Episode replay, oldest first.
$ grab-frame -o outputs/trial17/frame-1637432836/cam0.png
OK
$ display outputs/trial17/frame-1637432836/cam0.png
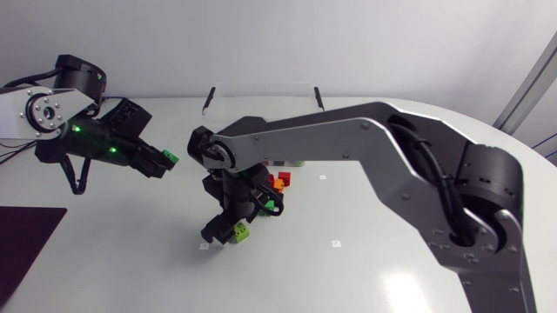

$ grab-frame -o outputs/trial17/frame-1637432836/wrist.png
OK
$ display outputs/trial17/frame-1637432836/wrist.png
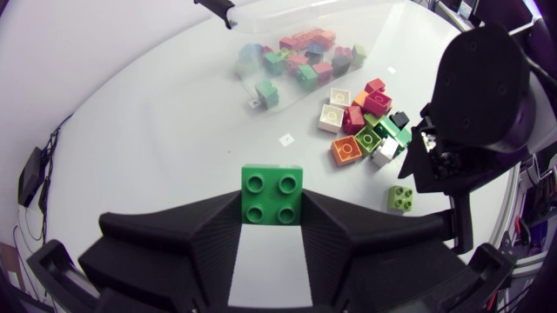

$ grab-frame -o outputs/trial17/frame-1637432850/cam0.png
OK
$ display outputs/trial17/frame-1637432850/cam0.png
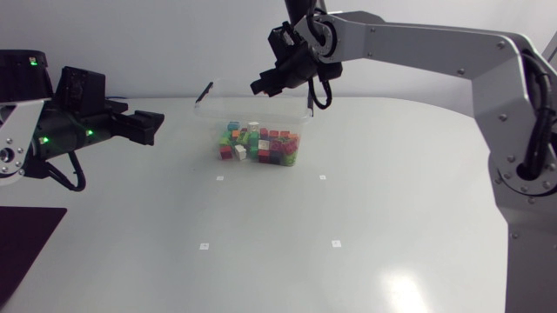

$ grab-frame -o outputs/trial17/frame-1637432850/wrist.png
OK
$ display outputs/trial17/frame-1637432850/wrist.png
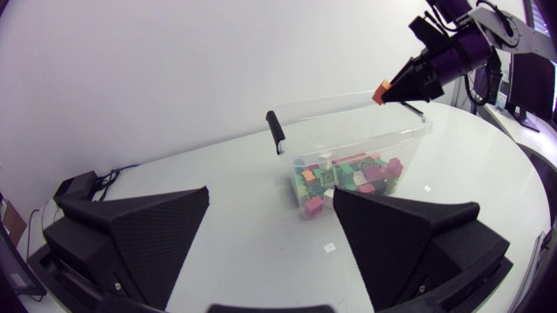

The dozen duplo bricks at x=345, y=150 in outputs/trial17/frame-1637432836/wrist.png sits 0.253 meters from the camera.
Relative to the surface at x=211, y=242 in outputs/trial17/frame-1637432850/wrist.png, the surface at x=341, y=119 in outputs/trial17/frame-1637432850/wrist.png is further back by 0.078 meters.
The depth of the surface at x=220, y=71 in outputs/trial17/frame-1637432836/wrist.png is 0.363 meters.
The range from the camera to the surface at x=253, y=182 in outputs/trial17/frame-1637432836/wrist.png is 0.103 meters.
